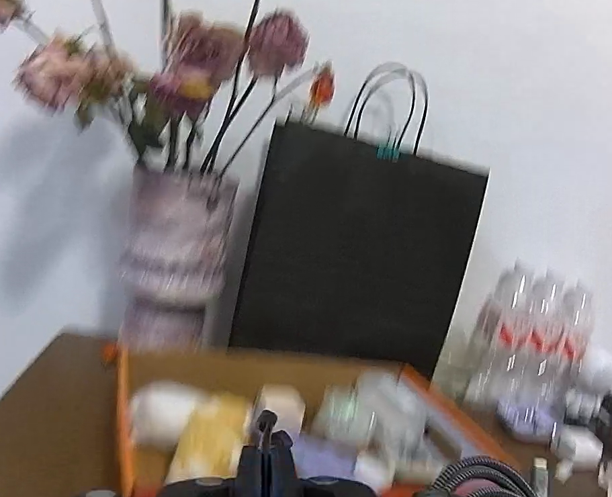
[INFO] pixel of the black paper bag: (x=362, y=261)
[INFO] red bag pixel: Not in view.
